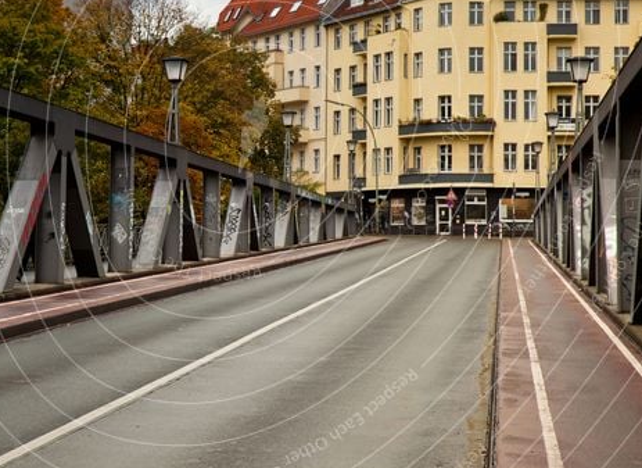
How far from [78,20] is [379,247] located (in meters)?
16.4

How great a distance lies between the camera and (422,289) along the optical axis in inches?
975

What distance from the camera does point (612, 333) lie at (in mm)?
15056

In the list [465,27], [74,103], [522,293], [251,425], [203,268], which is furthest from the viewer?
[465,27]

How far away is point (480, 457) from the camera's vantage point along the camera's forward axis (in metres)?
7.68

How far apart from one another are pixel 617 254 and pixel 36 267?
9.73 m

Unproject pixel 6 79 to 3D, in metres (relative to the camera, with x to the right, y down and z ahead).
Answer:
(-8.93, -4.36, 31.31)

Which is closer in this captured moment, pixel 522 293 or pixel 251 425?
pixel 251 425

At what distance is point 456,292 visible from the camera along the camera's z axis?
79.3 feet

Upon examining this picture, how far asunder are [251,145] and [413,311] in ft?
159

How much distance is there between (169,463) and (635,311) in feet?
28.6

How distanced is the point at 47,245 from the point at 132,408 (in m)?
10.6

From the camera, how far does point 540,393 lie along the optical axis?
33.1ft

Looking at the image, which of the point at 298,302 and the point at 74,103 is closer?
the point at 298,302

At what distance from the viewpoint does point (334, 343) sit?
14.5 m

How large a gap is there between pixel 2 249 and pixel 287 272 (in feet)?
42.9

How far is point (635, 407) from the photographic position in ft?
31.3

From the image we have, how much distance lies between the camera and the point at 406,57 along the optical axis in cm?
7946

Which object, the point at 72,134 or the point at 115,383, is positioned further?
the point at 72,134

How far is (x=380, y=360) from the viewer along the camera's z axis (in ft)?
42.4

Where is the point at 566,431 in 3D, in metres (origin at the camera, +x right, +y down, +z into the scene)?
(1.77, 1.42, 8.35)

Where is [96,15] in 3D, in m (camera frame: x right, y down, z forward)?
(-9.90, -9.60, 48.78)

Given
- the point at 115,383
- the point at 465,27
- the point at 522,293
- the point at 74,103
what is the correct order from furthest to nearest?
the point at 465,27 → the point at 74,103 → the point at 522,293 → the point at 115,383
